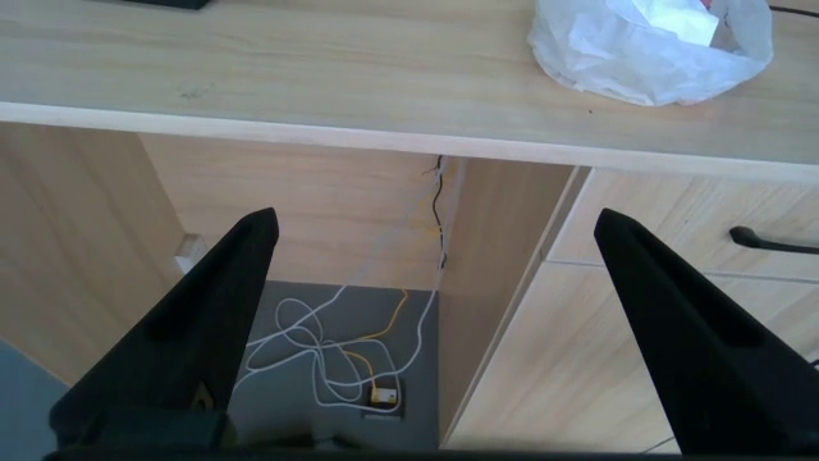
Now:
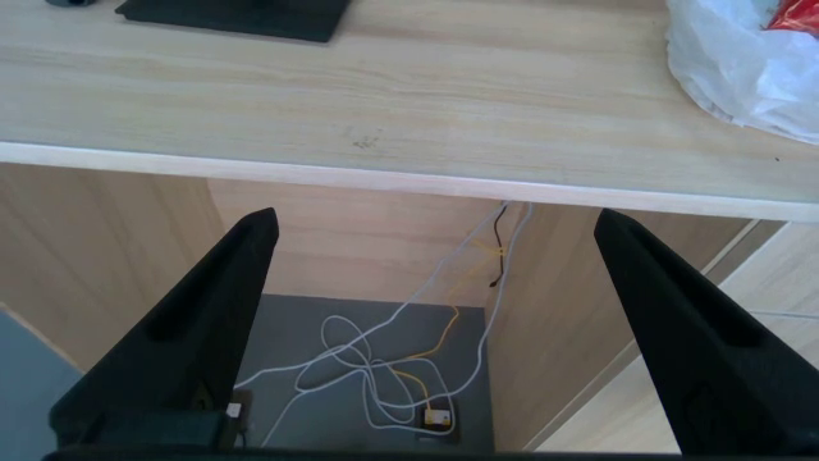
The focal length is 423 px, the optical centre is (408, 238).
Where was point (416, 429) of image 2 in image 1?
[362, 407]
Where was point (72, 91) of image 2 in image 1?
out of view
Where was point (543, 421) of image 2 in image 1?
[465, 393]
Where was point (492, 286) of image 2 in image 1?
[441, 269]
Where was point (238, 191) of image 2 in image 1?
[180, 170]
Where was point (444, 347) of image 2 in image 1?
[394, 328]
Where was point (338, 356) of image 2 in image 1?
[289, 336]
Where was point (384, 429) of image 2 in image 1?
[331, 407]
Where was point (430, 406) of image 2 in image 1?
[376, 384]
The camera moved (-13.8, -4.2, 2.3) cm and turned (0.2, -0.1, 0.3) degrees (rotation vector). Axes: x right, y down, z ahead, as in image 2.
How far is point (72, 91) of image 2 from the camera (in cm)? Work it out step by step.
In image 1: out of view, so can't triangulate
Estimated depth ≈ 31.2 cm
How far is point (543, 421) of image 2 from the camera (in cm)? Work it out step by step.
In image 1: (465, 393)
Lens distortion: small
Corrected for the turn = (465, 393) rotated by (-0.2, 0.1, -0.3) degrees = (467, 394)
Shift in x = 467 - 543 = -76 px
Pixels from centre = 467 - 408 = 59 px
Depth = (focal length * move right - pixels from centre * move ahead) / shift = (423 * (-13.8) - 59 * 2.3) / (-76) = (-5837.4 - 135.7) / (-76) = -5973.1 / (-76) = 78.6 cm
